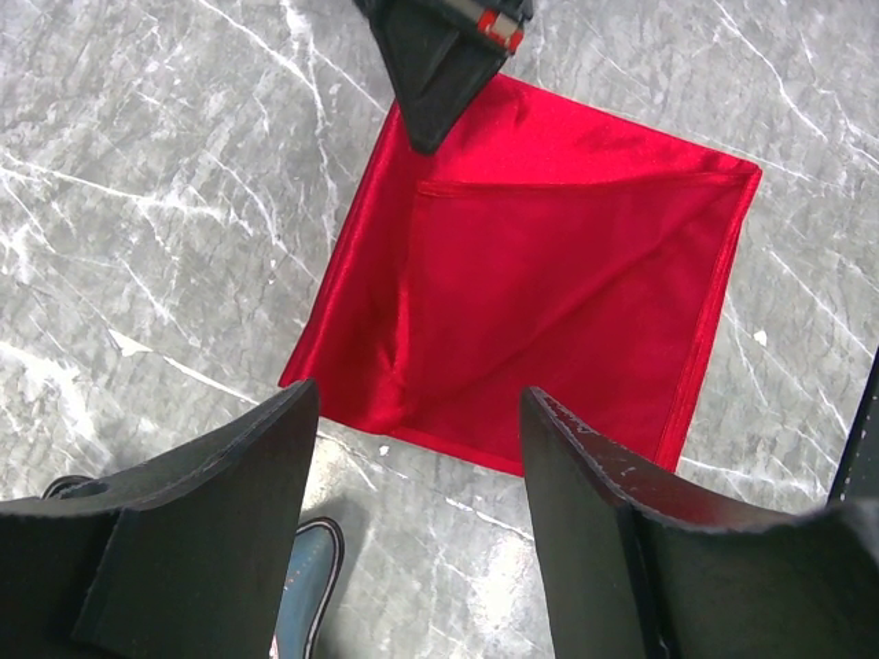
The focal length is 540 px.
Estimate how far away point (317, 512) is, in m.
0.303
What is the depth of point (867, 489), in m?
0.323
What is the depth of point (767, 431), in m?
0.326
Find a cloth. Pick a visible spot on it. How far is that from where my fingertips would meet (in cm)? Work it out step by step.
Where the fingertips would meet: pixel (416, 397), depth ≈ 14.9 cm
Cloth: pixel (551, 254), depth ≈ 33.3 cm
Ahead = object depth - fingertip depth = 33.3 - 14.9 = 18.4 cm
Right of the fingertips ≈ 7.6 cm
Down from the fingertips ≈ -6.6 cm
Distance = sqrt(ahead^2 + right^2 + down^2) = sqrt(18.4^2 + 7.6^2 + (-6.6)^2) = 21.0 cm
